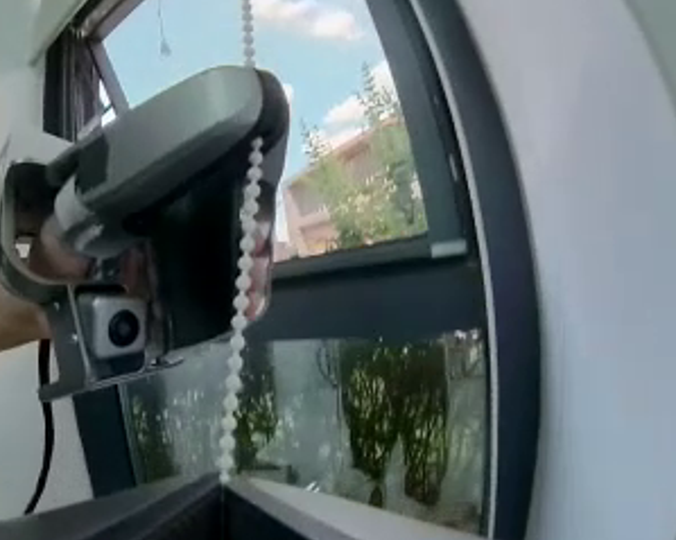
Input: Estimate the real-world distance between pixel (428, 170) and pixel (521, 518).
Options: 69.2 centimetres | 274.5 centimetres | 137.8 centimetres | 34.7 centimetres
Output: 34.7 centimetres
Input: Relative to the camera, is pixel (521, 518) nearer than pixel (35, 28)?
Options: Yes | No
Output: Yes
Input: How long would a straight line from pixel (457, 62) to pixel (59, 25) be?
Options: 76.3 centimetres | 48.3 centimetres
Output: 76.3 centimetres
Input: camera to pixel (109, 360) distance pls
Options: 13.6 centimetres | 23.0 centimetres
Output: 13.6 centimetres
Input: When you look at this photo, can you tell me which of the two, pixel (457, 62) or pixel (59, 25), is positioned farther away from the camera that took it?
Options: pixel (59, 25) | pixel (457, 62)
Output: pixel (59, 25)
